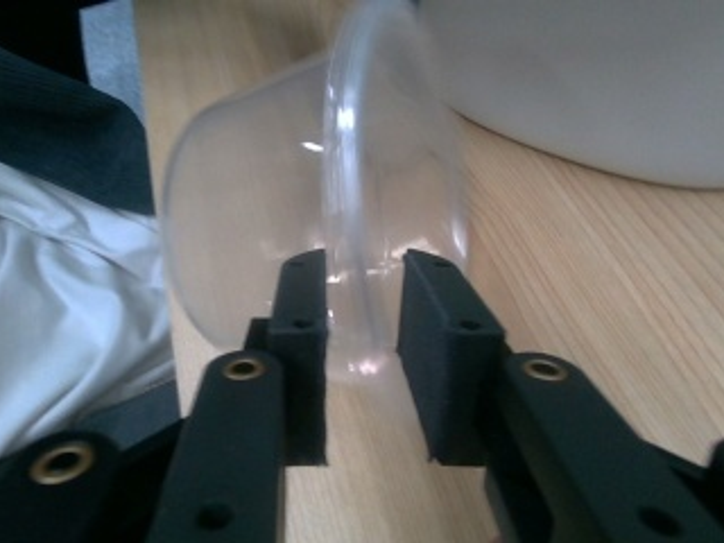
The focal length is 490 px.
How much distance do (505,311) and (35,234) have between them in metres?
0.25

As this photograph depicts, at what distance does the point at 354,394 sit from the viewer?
0.18 m

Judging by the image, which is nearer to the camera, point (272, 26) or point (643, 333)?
point (643, 333)

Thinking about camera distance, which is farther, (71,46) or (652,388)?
(71,46)

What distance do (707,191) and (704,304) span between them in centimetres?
5.6

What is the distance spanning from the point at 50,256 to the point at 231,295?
0.409ft

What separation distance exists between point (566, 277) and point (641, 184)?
6.0cm

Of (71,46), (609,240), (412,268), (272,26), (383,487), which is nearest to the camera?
(412,268)

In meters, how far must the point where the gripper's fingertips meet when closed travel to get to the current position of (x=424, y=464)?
0.08

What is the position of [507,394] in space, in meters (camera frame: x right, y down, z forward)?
(0.021, 0.018, 0.073)

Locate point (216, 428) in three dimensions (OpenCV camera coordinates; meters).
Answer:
(-0.018, 0.019, 0.058)

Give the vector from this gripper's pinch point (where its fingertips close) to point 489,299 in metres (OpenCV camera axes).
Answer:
(0.052, 0.005, 0.086)

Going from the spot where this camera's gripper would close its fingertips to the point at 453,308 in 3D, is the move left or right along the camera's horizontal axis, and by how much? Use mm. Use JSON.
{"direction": "right", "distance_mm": 17}

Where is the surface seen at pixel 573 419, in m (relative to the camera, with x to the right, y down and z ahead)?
(0.026, 0.019, 0.064)

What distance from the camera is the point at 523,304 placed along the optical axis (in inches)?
7.77

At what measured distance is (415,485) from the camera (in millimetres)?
166

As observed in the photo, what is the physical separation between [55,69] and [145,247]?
21.4cm

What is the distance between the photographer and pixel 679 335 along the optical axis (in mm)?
187

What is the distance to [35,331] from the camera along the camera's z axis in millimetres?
221

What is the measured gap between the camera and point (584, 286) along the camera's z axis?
0.657 feet

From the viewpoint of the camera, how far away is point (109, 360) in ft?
0.73

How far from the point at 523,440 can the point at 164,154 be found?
24.1cm

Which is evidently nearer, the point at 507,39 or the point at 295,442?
the point at 295,442

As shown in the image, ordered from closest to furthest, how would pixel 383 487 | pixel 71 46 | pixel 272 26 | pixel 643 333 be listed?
pixel 383 487
pixel 643 333
pixel 272 26
pixel 71 46

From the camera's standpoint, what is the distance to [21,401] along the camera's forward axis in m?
0.20

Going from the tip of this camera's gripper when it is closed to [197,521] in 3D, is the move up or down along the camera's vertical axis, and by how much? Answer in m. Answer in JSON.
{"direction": "down", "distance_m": 0.018}

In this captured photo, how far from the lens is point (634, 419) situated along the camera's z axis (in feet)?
0.57
